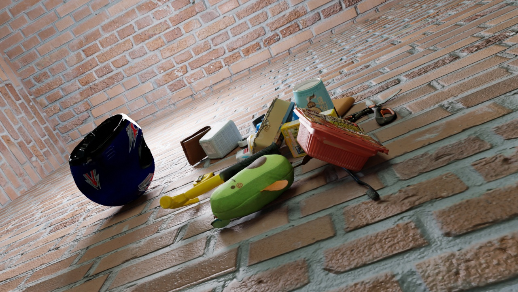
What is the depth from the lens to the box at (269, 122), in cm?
97.4
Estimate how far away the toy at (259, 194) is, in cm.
77.5
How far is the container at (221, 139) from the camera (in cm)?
124.9
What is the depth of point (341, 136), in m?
0.704
